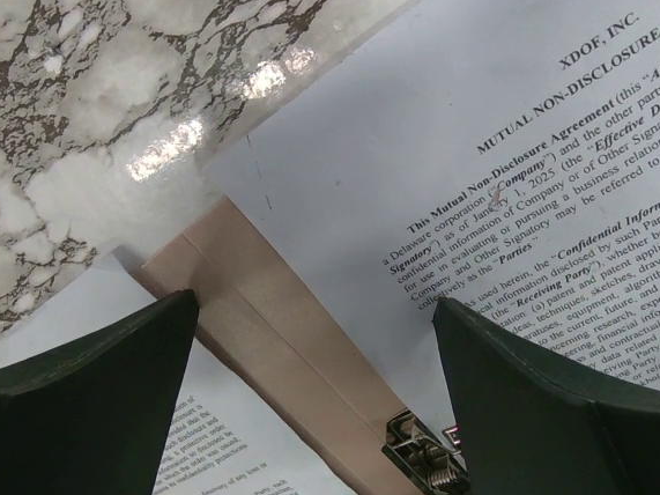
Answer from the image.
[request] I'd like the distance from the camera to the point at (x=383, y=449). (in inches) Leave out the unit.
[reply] 7.1
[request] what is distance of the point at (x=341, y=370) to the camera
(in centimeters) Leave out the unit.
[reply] 16.5
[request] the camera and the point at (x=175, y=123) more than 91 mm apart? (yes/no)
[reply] Yes
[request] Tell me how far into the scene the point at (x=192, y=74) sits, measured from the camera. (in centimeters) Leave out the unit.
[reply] 12.5
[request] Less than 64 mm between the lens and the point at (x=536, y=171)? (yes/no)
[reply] No
